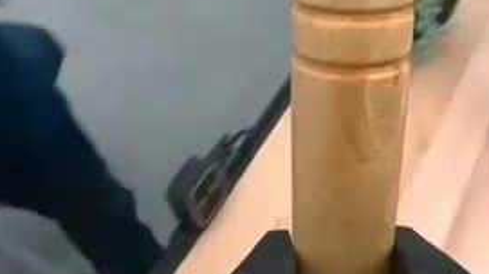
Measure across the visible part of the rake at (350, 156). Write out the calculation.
Actual size ~ 1.6 cm
Endpoints: (290, 155), (400, 158)
Size in pixels = sqrt((400 - 290)**2 + (158 - 155)**2) = 110 px
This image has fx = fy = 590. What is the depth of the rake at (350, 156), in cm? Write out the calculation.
Depth = focal length * actual size / size in pixels = 590 * 1.6 / 110 = 8.6 cm
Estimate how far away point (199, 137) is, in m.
1.775
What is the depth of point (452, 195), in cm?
52.0
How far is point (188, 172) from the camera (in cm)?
50.4
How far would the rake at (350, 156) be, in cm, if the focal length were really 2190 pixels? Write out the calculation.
Depth = focal length * actual size / size in pixels = 2190 * 1.6 / 110 = 31.9 cm
